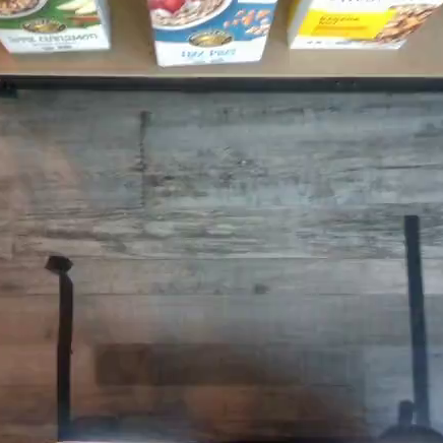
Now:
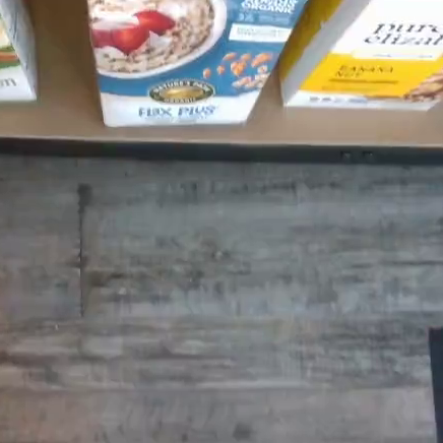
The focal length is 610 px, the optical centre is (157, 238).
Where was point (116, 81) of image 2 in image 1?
[165, 32]
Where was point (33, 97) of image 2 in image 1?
[108, 46]
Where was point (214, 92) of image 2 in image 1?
[233, 38]
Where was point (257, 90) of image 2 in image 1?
[264, 36]
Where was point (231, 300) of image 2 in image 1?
[252, 195]
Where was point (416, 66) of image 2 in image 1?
[374, 15]
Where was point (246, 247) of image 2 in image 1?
[264, 156]
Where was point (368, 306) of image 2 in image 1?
[357, 199]
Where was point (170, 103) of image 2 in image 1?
[203, 47]
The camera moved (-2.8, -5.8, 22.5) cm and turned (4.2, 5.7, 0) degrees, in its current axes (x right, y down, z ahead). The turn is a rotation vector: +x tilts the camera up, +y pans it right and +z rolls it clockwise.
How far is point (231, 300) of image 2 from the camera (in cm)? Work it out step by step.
In image 1: (252, 195)
Lens distortion: small
With the camera's turn undone = (252, 195) rotated by (-4.2, -5.7, 0) degrees = (190, 240)
Shift in y = 240 - 300 = -60 px
Pixels from centre = 240 - 238 = 2 px
Depth = (focal length * move down - pixels from centre * move ahead) / shift = (610 * (-5.8) - 2 * 22.5) / (-60) = (-3538 - 45) / (-60) = -3583 / (-60) = 59.7 cm
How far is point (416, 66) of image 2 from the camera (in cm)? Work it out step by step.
In image 1: (374, 15)
Lens distortion: small
With the camera's turn undone = (374, 15) rotated by (-4.2, -5.7, 0) degrees = (304, 70)
Shift in x = 304 - 416 = -112 px
Pixels from centre = 304 - 157 = 147 px
Depth = (focal length * move right - pixels from centre * move ahead) / shift = (610 * (-2.8) - 147 * 22.5) / (-112) = (-1708 - 3307.5) / (-112) = -5015.5 / (-112) = 44.8 cm
